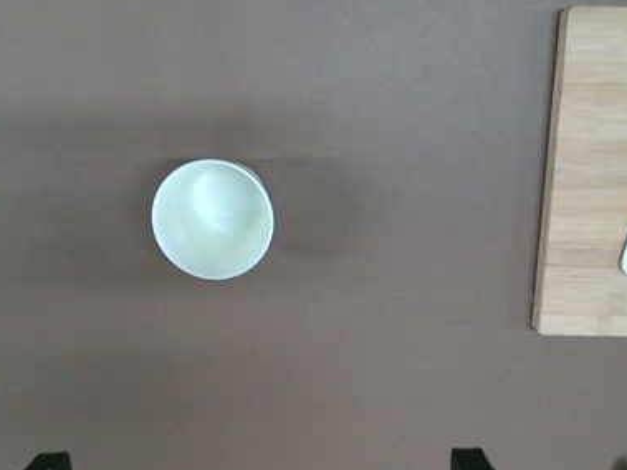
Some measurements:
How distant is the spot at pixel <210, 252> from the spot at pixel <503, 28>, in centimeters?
25.8 cm

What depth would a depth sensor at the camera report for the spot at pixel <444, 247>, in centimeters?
48.3 cm

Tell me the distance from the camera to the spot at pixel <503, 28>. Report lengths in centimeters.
44.8 cm

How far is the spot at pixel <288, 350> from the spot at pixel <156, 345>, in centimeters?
10.4 cm

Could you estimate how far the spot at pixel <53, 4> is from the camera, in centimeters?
44.5 cm

